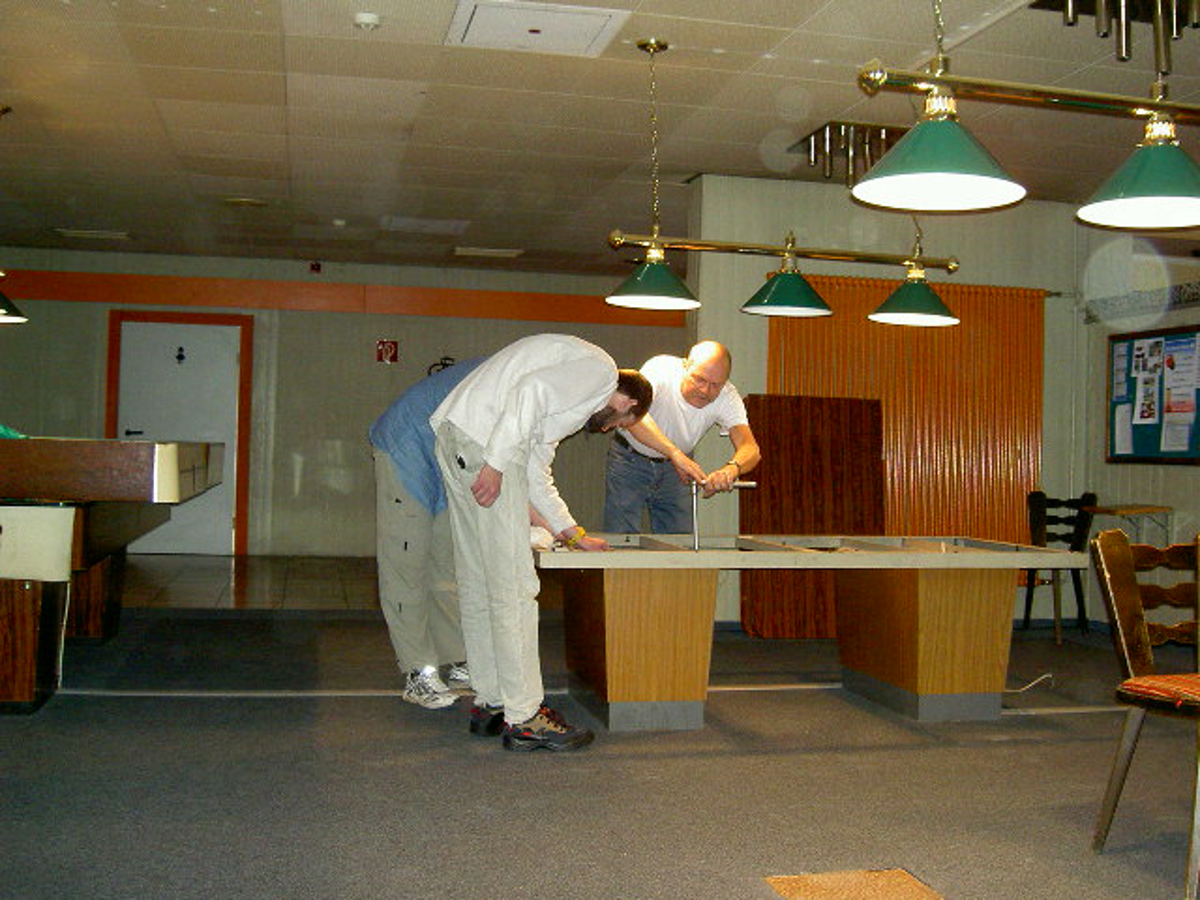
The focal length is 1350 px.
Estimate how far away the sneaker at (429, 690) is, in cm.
533.1
